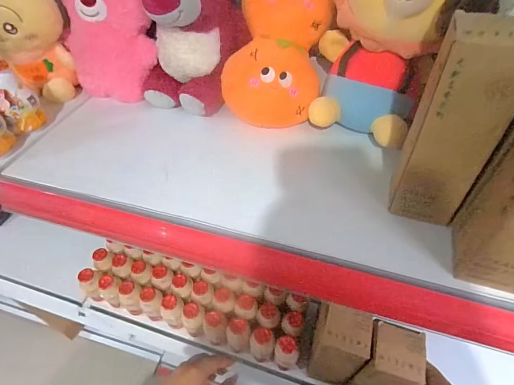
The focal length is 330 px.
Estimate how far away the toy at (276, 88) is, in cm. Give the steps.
Edge pixels: (221, 82), (319, 82)
Physical span ≈ 14.7 cm
Span in pixels = 319 - 221 = 98 px
Distance from the camera = focal length · physical span / span in pixels = 330 · 14.7 / 98 = 49.5 cm
